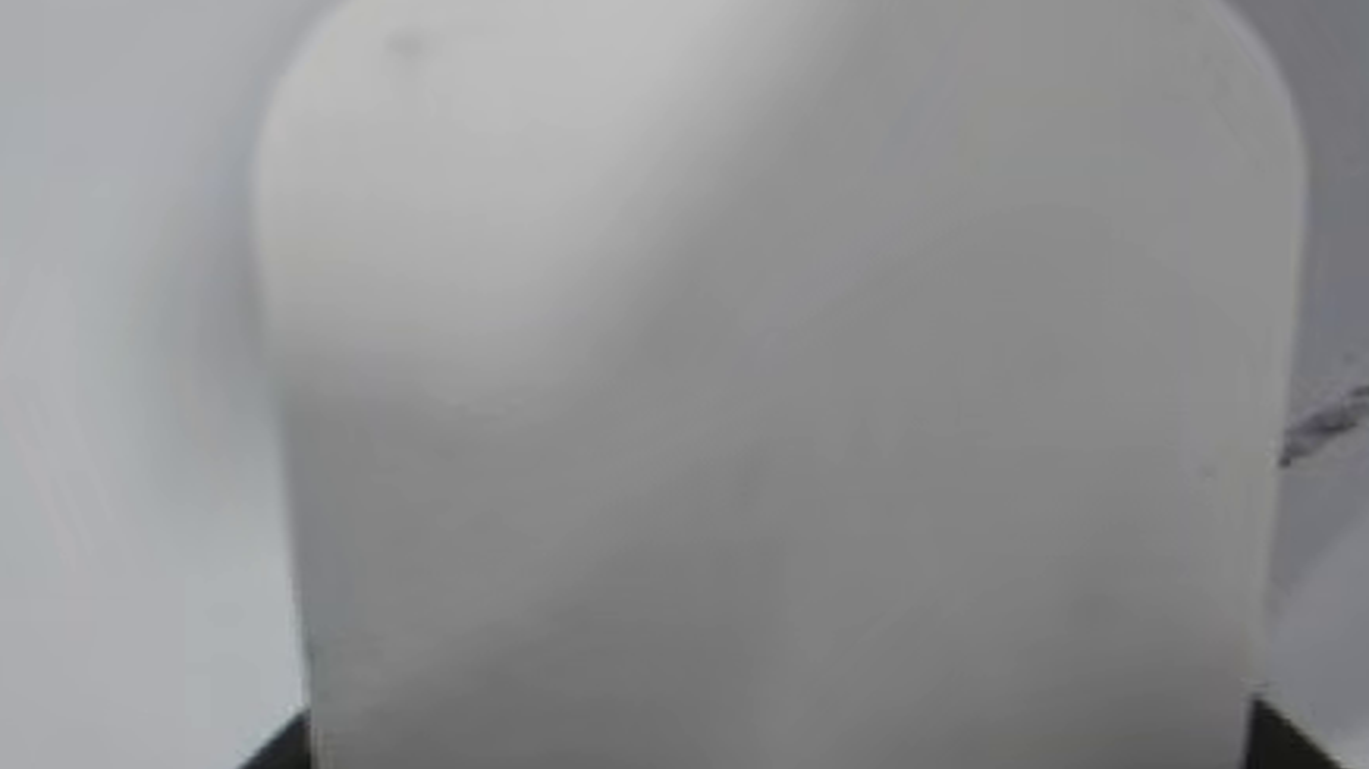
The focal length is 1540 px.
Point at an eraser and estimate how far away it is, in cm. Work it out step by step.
Position in the image: (770, 494)
Opposite edges: (299, 607), (1260, 607)
Apparent span = 1260 − 299 = 961 px
True span ≈ 6.0 cm
Depth = focal length × true span ÷ apparent span = 1540 × 6.0 ÷ 961 = 9.6 cm
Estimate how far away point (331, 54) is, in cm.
8.5
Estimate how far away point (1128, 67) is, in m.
0.085
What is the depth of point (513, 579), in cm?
9.5
